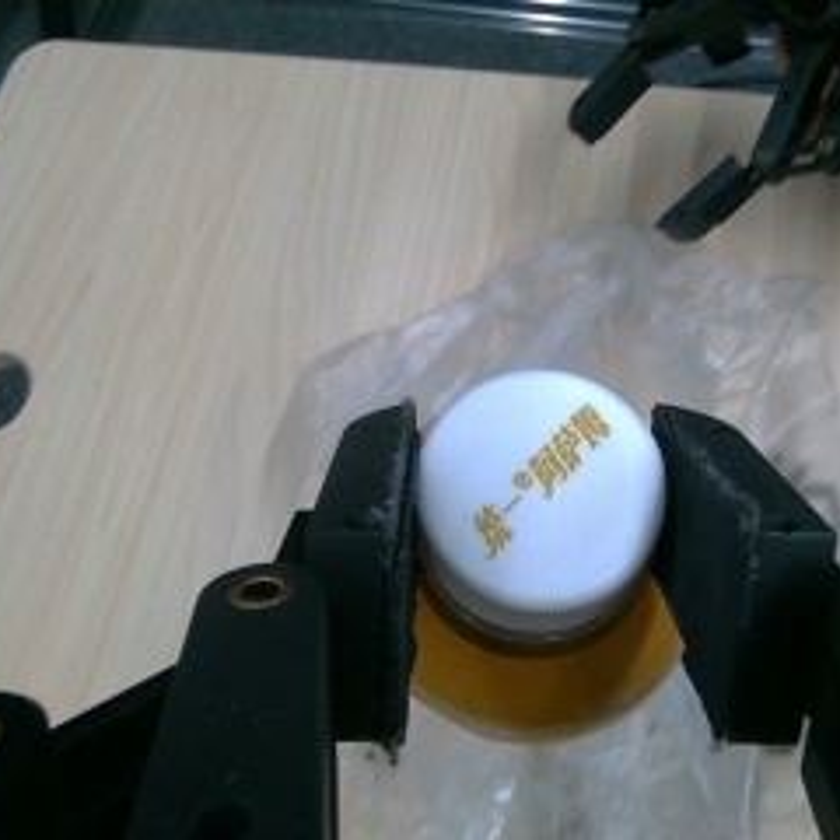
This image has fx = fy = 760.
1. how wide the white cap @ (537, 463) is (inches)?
1 inch.
